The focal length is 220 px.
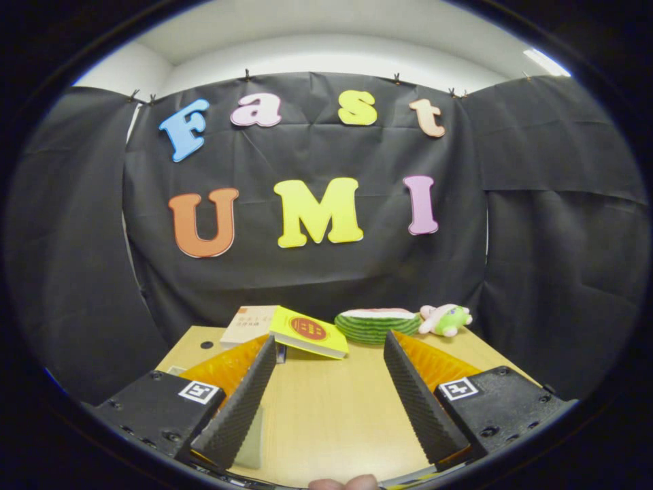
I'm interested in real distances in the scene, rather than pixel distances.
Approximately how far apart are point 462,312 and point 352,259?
506 mm

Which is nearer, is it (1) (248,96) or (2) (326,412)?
(2) (326,412)

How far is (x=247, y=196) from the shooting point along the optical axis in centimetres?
84.9

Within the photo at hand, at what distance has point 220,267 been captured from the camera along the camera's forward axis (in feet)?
2.87

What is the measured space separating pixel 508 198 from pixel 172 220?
5.131 ft

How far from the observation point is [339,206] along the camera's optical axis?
895 mm

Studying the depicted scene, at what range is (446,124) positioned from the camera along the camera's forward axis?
864mm

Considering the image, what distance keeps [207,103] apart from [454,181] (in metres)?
1.27

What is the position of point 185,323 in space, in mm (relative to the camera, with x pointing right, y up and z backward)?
(-707, -440, -886)

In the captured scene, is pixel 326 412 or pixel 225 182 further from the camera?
pixel 225 182

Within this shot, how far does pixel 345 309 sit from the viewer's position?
95.4cm

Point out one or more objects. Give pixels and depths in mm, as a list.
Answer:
- pale book (249,324): 678 mm
- watermelon slice (376,324): 653 mm
- small pink-and-green plush toy (447,319): 657 mm
- yellow book (310,332): 659 mm

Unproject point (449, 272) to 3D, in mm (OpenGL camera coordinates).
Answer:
(607, -151, -979)

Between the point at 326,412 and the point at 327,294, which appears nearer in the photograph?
the point at 326,412

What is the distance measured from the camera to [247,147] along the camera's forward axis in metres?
0.81

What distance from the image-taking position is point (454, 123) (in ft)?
2.84

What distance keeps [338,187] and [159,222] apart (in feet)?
2.72

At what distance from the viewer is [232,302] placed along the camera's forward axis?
899 millimetres
